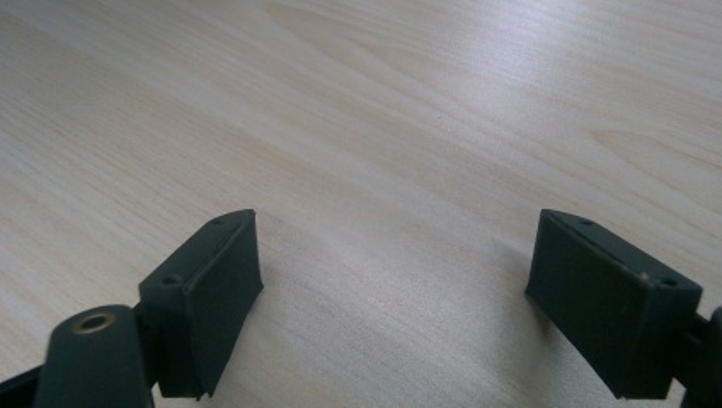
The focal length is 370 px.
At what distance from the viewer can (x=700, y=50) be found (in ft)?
0.50

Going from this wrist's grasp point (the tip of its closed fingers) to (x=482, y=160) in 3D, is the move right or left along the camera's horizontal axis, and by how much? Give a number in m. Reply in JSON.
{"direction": "right", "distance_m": 0.033}

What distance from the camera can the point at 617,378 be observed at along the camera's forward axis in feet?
0.21

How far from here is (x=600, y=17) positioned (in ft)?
0.54

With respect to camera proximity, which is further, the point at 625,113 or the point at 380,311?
the point at 625,113

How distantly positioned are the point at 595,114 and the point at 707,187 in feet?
0.14

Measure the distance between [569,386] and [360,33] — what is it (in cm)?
14.7

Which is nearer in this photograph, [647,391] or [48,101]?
[647,391]

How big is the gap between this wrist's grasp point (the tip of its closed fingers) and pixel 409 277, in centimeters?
1.7

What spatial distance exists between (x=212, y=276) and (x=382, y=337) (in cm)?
5.0

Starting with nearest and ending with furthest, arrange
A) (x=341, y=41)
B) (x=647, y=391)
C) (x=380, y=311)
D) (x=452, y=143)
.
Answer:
(x=647, y=391) < (x=380, y=311) < (x=452, y=143) < (x=341, y=41)

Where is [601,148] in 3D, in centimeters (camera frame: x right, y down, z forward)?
(8.4, -1.9, 12.8)

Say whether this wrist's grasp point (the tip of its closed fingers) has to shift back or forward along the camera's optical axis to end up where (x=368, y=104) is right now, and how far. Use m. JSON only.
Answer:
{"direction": "forward", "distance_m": 0.026}

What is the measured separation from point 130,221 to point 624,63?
193 millimetres

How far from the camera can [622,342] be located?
0.06 m

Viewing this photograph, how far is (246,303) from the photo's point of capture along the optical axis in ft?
0.28

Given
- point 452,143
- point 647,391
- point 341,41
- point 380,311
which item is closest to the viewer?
point 647,391

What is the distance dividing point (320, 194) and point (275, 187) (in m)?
0.01

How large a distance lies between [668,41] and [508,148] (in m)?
0.10

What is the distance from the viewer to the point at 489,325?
9.9cm

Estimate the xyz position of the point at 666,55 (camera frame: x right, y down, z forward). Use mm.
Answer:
(126, -62, 152)

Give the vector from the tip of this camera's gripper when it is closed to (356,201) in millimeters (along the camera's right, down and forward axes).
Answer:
(-10, -7, 6)

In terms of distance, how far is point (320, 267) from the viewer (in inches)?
4.22

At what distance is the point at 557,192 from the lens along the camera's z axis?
0.12 meters

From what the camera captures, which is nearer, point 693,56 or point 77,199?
point 77,199

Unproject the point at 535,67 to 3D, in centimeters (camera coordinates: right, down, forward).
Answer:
(7.1, -5.5, 14.8)

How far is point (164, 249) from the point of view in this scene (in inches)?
4.36
